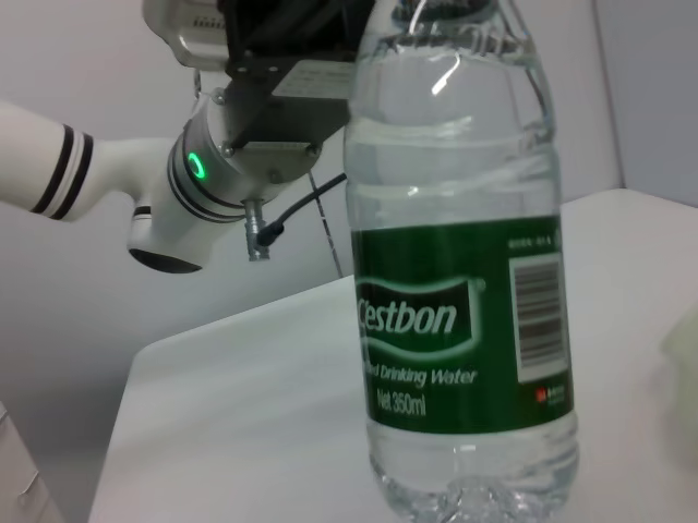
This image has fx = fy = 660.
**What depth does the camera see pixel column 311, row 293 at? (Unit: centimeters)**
74.2 centimeters

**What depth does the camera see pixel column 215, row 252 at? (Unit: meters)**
0.745 meters

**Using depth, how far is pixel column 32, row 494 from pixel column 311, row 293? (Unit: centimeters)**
95.2 centimeters

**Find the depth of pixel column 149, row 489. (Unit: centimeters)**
46.6 centimeters

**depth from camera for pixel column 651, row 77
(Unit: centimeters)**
67.4 centimeters

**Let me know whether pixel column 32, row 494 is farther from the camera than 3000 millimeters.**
No

